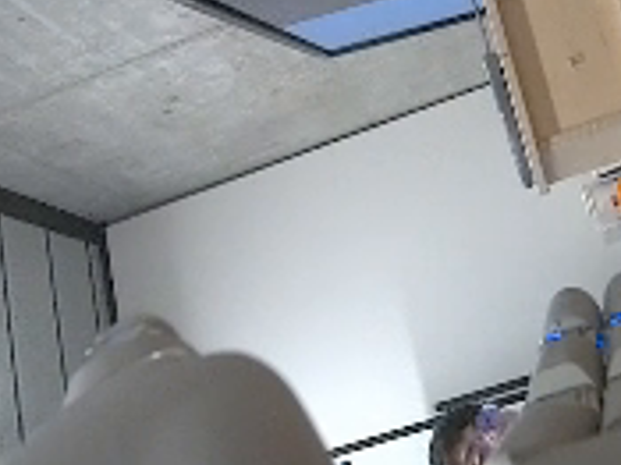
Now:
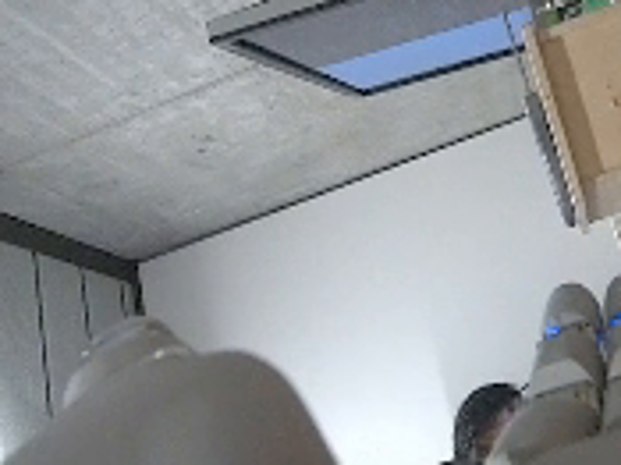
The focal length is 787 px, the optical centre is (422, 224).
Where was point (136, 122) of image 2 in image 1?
[100, 81]
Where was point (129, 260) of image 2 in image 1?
[96, 223]
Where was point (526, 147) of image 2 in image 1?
[490, 108]
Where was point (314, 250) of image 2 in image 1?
[284, 214]
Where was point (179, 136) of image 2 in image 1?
[144, 97]
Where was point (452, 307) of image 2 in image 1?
[422, 271]
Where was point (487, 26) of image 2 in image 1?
out of view
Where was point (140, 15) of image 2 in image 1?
out of view
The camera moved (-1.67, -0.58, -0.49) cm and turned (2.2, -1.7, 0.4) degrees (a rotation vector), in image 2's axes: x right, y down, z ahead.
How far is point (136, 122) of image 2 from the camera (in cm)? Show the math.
Same point in image 1: (100, 81)
Lens distortion: small, but non-square pixels can throw off triangulation
Depth: about 192.7 cm
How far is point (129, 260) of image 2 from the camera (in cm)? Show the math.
Same point in image 1: (96, 223)
Lens distortion: small
Corrected for the turn = (96, 223) rotated by (-2.2, 1.7, -0.4) degrees = (123, 255)
Parallax in x = 123 - 129 = -6 px, too small to triangulate
Depth: about 262.2 cm
